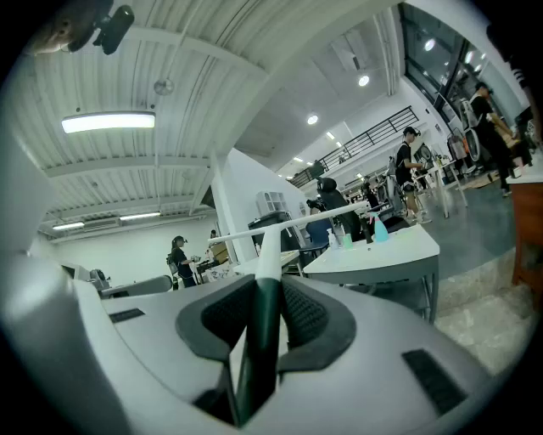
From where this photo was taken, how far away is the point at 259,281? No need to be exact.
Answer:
10 centimetres
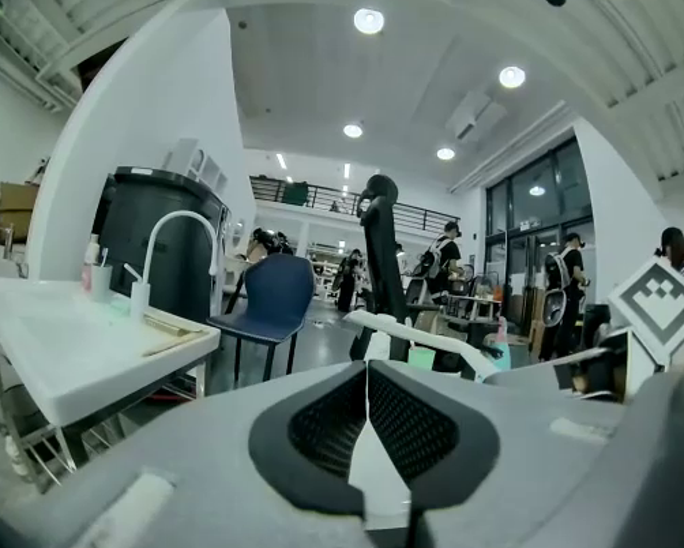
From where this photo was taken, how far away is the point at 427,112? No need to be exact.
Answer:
383 centimetres
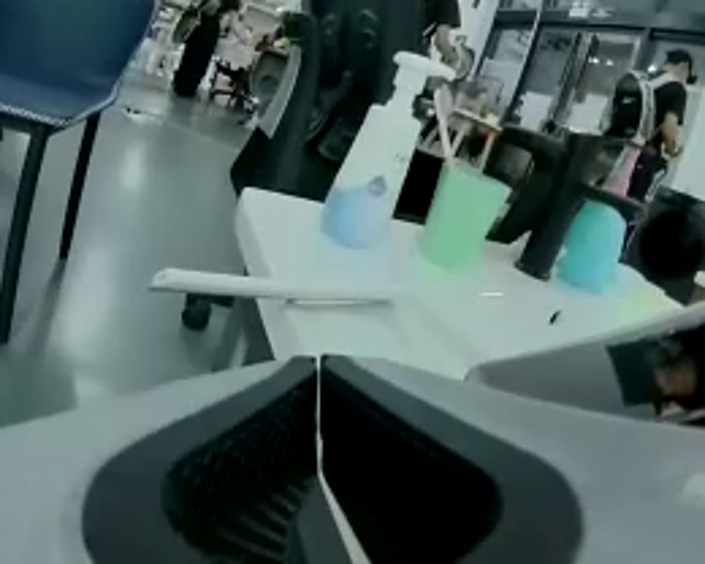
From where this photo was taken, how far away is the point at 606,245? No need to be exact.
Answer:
48 centimetres
